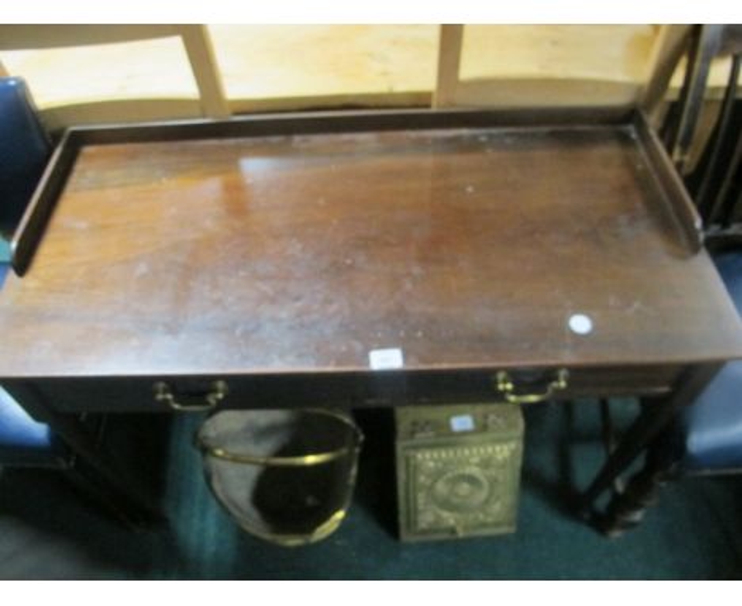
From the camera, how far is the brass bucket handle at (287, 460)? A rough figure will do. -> 159cm
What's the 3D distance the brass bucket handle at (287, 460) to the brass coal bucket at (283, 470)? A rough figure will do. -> 24cm
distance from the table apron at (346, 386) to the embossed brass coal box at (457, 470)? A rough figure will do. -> 41cm
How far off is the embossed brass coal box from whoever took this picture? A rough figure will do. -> 164cm
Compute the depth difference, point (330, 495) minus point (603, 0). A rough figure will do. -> 37cm
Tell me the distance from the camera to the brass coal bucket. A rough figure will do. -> 183cm
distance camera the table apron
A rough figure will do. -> 132cm
